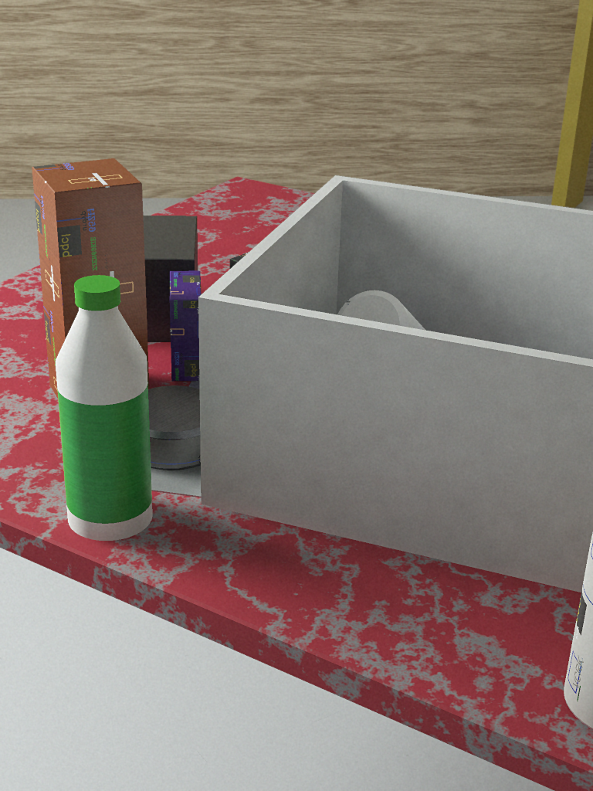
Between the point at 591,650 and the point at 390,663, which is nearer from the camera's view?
the point at 591,650

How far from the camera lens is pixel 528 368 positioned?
0.731 meters

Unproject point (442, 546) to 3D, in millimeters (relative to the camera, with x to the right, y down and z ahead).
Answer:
(103, 106, 814)

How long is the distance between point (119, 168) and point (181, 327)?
15.4cm

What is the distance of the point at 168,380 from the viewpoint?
1048mm

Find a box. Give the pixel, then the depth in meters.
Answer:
[184,324], 1.017 meters

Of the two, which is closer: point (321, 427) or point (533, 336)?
point (321, 427)

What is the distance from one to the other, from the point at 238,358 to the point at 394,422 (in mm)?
118

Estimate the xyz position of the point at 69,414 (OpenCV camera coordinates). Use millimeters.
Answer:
(-155, 13, 787)

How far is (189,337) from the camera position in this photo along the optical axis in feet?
3.358

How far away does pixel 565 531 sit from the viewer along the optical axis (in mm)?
774

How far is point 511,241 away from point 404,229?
96 mm

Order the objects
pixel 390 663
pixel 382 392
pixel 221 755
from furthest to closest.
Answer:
pixel 221 755 → pixel 382 392 → pixel 390 663

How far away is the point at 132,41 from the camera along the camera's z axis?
3395 millimetres

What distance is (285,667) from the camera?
2.457ft

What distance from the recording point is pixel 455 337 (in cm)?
74.8

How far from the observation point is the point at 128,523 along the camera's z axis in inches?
32.55

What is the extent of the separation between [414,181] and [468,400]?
3.024m
